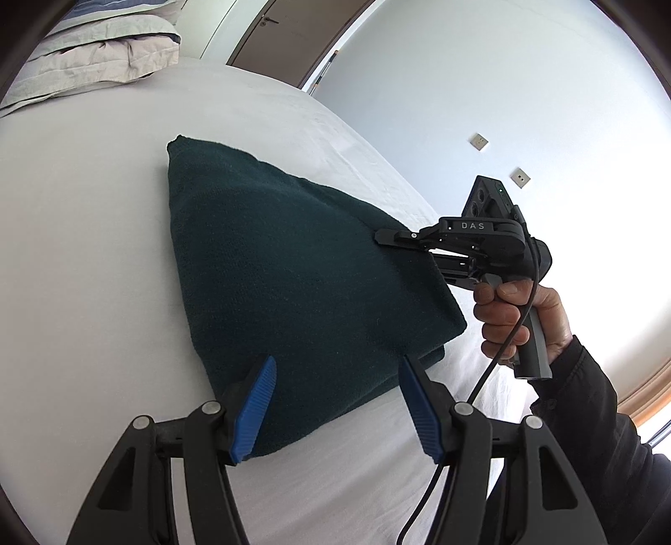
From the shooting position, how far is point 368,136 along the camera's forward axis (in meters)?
1.843

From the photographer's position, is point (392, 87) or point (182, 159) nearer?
point (182, 159)

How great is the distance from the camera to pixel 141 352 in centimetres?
12.5

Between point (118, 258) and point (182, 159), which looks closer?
point (118, 258)

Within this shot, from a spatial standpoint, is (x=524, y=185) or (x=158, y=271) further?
(x=524, y=185)

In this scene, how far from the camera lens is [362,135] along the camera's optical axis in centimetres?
188.6

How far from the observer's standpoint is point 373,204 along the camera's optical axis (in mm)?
484

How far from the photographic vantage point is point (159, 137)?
249 mm

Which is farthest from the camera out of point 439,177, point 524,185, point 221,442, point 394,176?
point 439,177

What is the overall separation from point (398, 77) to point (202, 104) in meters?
1.913

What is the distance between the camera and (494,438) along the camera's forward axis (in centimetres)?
6.4

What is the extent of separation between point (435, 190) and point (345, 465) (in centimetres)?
165.5

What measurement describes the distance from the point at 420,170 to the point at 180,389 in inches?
70.39

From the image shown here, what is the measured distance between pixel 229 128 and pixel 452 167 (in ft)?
4.720

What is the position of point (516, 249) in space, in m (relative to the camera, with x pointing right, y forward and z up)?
(0.155, 0.179, 0.035)

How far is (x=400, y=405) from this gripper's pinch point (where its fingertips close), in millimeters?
130

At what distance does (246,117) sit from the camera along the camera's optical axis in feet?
1.442

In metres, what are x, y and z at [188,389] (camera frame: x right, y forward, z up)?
(-0.091, 0.131, -0.062)

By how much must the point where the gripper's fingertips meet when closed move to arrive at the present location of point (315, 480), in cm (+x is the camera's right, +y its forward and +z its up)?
(-1.3, 0.7, -9.3)

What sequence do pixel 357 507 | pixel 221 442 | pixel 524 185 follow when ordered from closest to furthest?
pixel 221 442 < pixel 357 507 < pixel 524 185

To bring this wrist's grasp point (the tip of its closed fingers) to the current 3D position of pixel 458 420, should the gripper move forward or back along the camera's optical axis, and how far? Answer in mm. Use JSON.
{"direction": "back", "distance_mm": 59}

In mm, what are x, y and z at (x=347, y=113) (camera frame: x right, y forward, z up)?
(104, 1991, 1647)

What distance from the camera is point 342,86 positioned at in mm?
1991

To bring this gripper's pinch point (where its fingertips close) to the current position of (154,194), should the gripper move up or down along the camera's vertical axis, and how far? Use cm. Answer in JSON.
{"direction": "up", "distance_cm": 13.1}

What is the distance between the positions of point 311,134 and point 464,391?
65.7 cm

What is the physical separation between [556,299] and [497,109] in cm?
160.2

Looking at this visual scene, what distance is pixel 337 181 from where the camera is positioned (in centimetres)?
45.7
